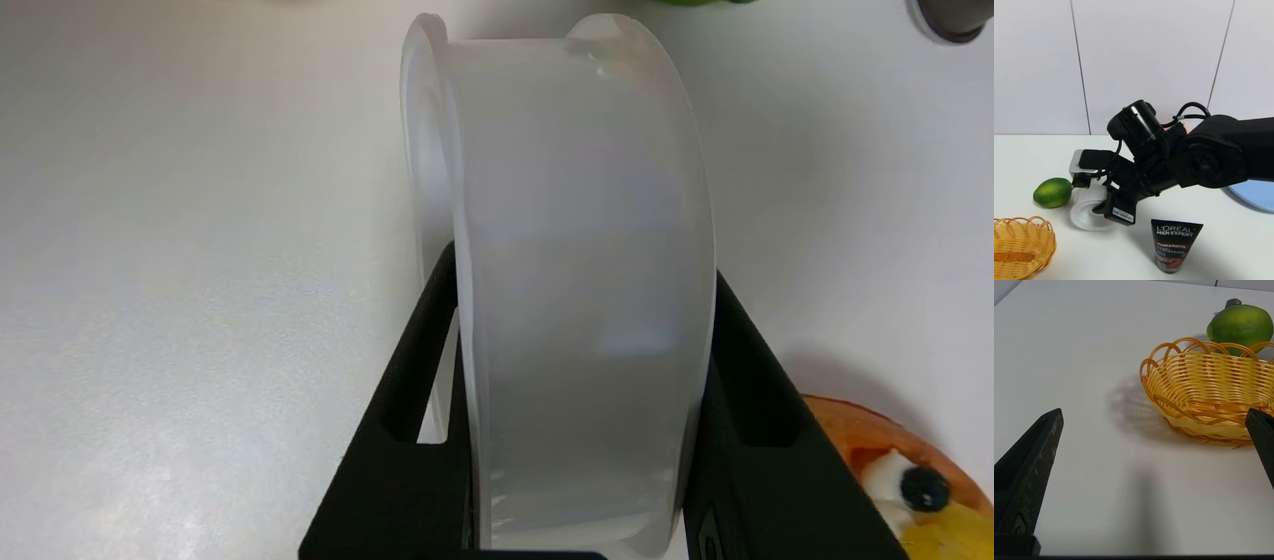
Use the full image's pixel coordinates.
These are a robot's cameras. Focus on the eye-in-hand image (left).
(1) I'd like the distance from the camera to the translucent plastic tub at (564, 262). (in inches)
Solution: 3.1 inches
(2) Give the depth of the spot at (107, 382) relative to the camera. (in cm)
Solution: 17.7 centimeters
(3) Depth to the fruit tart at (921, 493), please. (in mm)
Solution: 174 millimeters
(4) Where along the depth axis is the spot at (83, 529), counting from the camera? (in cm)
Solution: 17.5 centimeters
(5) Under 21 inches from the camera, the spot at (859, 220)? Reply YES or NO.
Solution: YES
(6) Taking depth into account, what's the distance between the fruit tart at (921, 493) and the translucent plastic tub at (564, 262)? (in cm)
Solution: 16.0 centimeters
